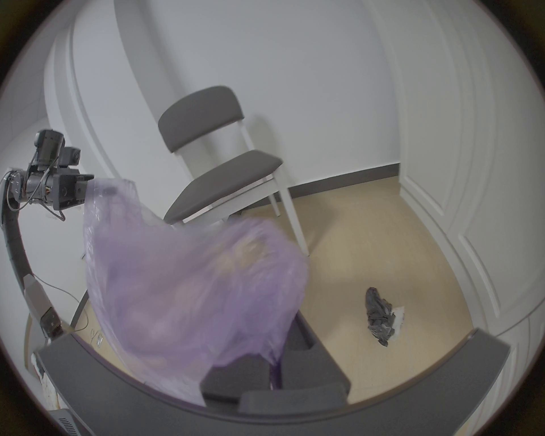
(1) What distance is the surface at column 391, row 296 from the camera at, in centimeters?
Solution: Roughly 36.7 centimeters from the viewpoint.
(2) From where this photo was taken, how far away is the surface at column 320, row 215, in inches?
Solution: 31.5 inches or so.
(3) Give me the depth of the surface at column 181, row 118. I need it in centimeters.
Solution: 51.2 centimeters from the camera.
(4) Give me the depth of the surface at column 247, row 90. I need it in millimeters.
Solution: It's 626 millimeters away.
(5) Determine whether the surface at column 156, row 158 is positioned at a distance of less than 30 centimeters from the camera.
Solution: Nope.
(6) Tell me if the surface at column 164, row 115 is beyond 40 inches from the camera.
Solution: Nope.
